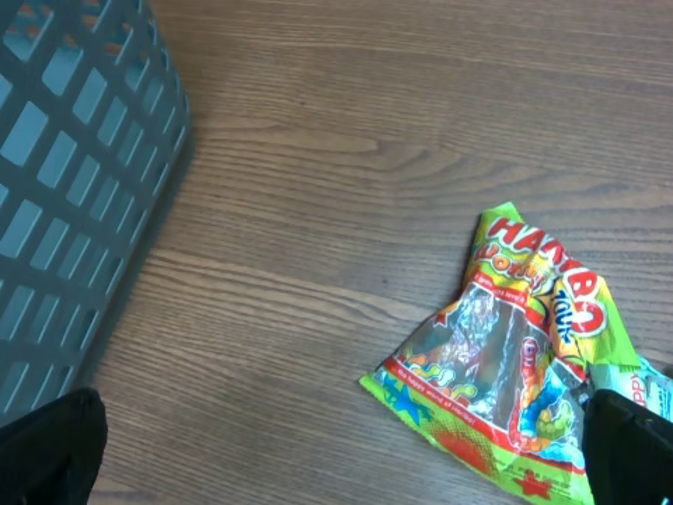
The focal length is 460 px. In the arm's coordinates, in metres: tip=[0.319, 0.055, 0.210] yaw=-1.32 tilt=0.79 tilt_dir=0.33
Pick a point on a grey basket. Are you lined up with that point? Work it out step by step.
Grey basket: pixel (38, 114)
Spot straight below the gripper: (362, 413)
Error right in the image ≈ -0.137 m
Error up in the image ≈ 0.122 m
Image right, in the arm's axes = (cos(yaw), sin(yaw)) = (cos(-1.32), sin(-1.32)) = (0.248, -0.969)
Image up, in the arm's axes = (-sin(yaw), cos(yaw)) = (0.969, 0.248)
Move = error right × image right + error up × image up = -0.137 × (0.248, -0.969) + 0.122 × (0.969, 0.248) = (0.084, 0.163) m
Target = tip + move = (0.319, 0.055) + (0.084, 0.163) = (0.403, 0.218) m
Length of the move = √(0.084² + 0.163²) = 0.183 m
Lined up (within 0.02 m)? 0.183 ≥ 0.02, so no
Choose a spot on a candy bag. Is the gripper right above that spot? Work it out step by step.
Candy bag: pixel (481, 380)
Spot straight below the gripper: (362, 413)
Error right in the image ≈ 0.070 m
Error up in the image ≈ 0.019 m
Image right, in the arm's axes = (cos(yaw), sin(yaw)) = (cos(-1.32), sin(-1.32)) = (0.248, -0.969)
Image up, in the arm's axes = (-sin(yaw), cos(yaw)) = (0.969, 0.248)
Move = error right × image right + error up × image up = 0.070 × (0.248, -0.969) + 0.019 × (0.969, 0.248) = (0.036, -0.063) m
Target = tip + move = (0.319, 0.055) + (0.036, -0.063) = (0.355, -0.008) m
Length of the move = √(0.036² + (-0.063)²) = 0.073 m
Lined up (within 0.02 m)? 0.073 ≥ 0.02, so no
